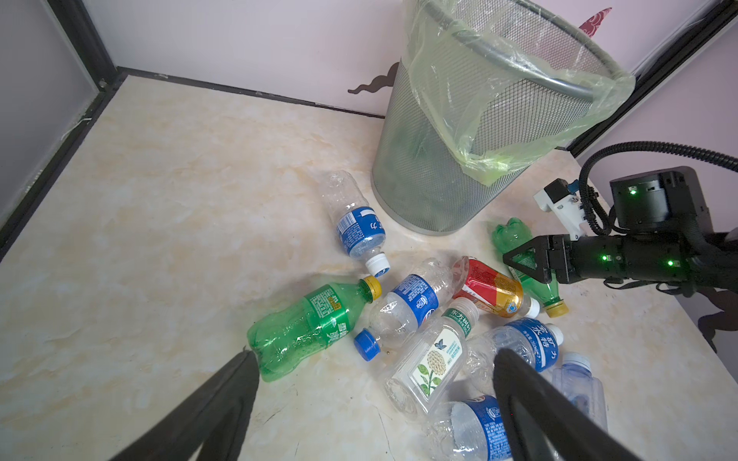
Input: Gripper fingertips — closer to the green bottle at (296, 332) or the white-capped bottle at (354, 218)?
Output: the green bottle
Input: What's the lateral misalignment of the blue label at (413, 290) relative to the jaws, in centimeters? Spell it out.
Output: right by five centimetres
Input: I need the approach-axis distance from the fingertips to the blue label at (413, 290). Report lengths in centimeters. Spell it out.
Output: nineteen centimetres
